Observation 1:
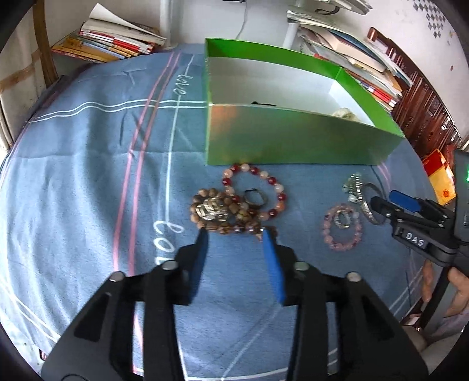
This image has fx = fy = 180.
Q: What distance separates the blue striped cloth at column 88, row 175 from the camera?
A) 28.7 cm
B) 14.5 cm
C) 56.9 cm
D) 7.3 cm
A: B
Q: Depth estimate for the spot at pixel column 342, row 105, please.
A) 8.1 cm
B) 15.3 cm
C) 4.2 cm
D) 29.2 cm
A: D
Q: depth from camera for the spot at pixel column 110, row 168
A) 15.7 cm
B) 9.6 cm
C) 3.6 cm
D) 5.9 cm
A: A
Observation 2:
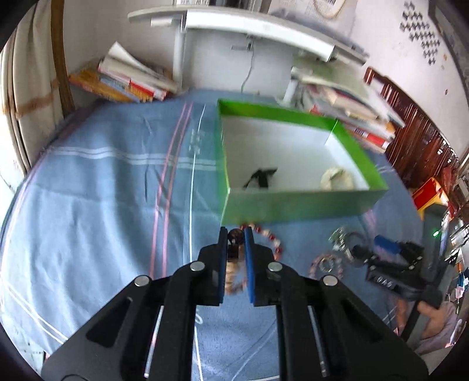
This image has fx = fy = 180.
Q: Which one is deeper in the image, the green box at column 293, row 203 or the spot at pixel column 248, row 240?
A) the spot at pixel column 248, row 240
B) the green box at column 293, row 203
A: B
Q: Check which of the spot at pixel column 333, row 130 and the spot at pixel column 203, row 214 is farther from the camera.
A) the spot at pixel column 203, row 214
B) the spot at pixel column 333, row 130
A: B
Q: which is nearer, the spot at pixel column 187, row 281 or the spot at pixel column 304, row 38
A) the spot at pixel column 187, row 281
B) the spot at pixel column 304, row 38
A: A
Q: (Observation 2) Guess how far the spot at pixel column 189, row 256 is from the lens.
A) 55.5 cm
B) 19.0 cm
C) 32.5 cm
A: B
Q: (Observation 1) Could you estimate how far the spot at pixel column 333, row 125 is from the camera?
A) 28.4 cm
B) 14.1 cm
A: B
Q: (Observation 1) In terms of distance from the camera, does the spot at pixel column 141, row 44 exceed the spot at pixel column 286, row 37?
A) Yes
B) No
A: B
